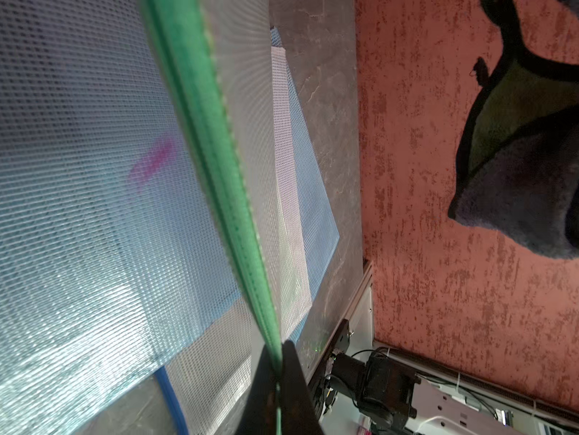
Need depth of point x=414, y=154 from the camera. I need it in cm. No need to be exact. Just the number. 56
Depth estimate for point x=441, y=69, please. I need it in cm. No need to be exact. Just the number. 48
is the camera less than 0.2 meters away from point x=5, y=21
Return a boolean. true
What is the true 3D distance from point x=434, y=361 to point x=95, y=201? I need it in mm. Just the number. 887
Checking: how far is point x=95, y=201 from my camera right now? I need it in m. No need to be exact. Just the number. 0.15
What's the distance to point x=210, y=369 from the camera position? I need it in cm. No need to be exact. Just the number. 24
